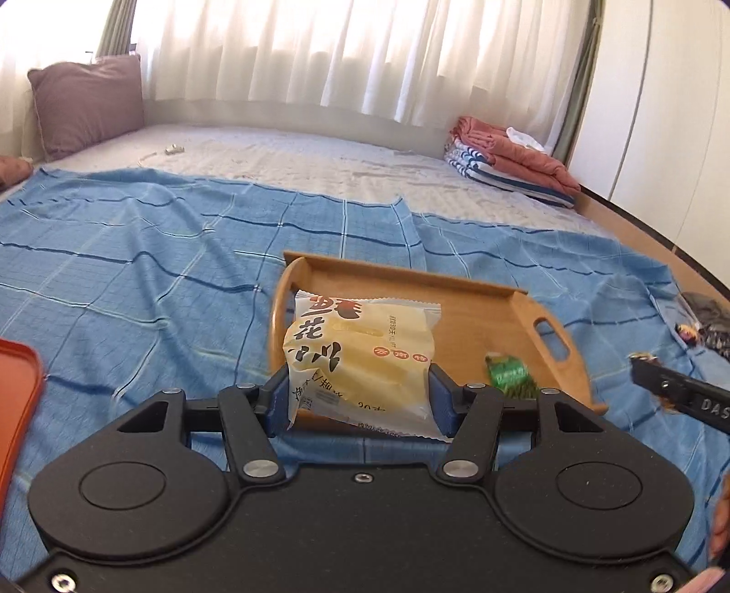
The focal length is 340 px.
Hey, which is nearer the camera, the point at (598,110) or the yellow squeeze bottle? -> not in frame
How far is the pale yellow pastry packet from me, looking through this camera? -> 14.2 cm
